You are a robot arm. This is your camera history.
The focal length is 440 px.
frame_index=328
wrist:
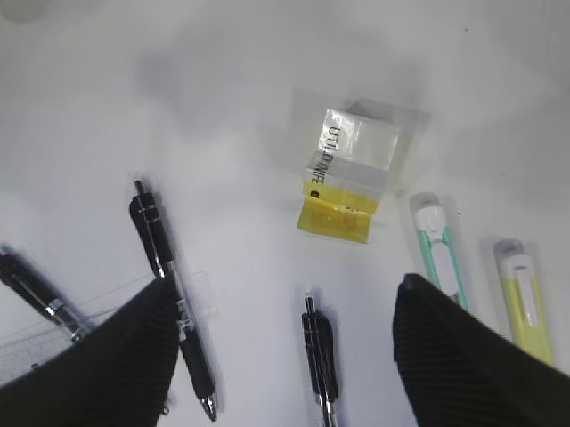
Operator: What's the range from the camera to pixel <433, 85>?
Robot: 23.9 centimetres.
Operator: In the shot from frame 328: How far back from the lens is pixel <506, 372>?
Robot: 7.3 centimetres.
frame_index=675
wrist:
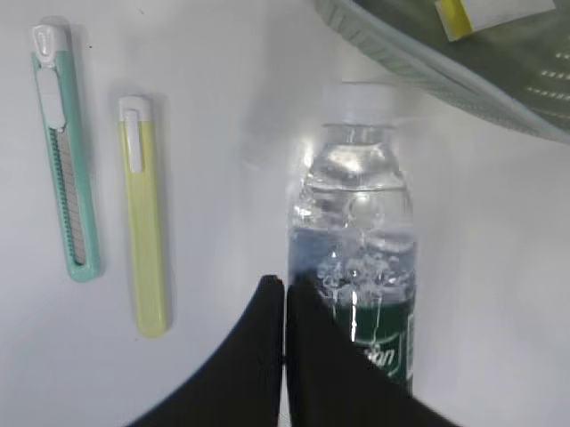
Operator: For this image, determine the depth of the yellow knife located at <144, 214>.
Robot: 22.2 centimetres.
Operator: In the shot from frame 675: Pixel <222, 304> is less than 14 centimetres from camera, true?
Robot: No.
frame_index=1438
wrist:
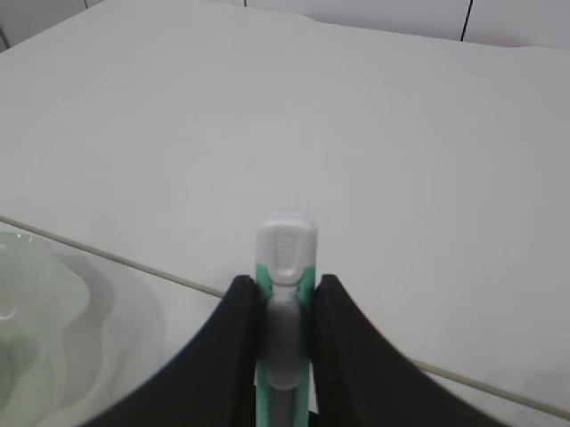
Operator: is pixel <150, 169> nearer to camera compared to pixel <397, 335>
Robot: No.
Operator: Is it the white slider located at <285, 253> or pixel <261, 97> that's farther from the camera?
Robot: Pixel <261, 97>.
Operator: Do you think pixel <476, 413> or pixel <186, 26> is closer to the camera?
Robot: Pixel <476, 413>.
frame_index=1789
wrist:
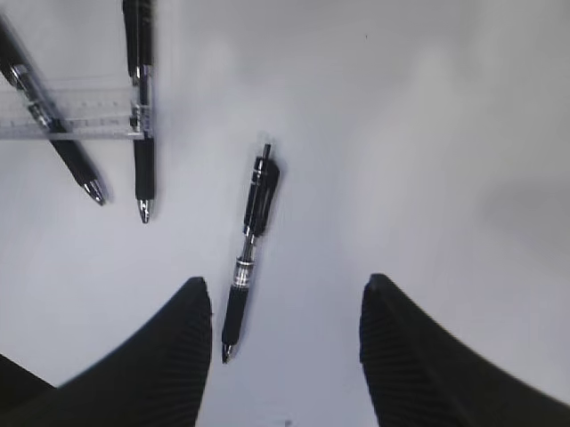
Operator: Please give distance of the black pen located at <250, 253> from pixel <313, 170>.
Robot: 6.5 centimetres.
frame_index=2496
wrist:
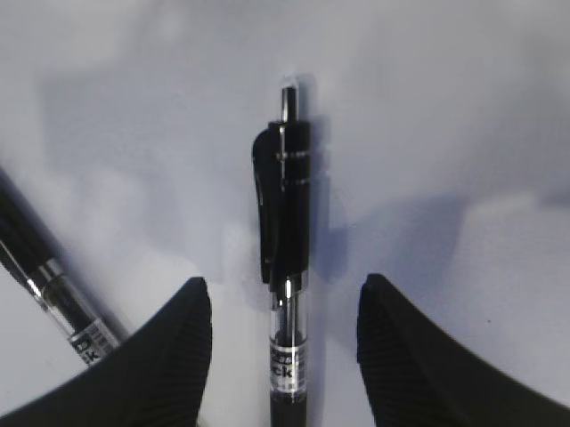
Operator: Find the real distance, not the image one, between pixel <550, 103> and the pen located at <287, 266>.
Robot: 8.2 centimetres.
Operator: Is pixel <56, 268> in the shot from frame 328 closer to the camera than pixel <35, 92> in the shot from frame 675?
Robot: No.
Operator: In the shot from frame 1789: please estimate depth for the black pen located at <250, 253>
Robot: 27.3 centimetres.
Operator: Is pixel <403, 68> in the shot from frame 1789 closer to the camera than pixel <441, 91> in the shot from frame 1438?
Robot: Yes.
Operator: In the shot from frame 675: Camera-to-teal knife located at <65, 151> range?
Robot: 21.5 centimetres.
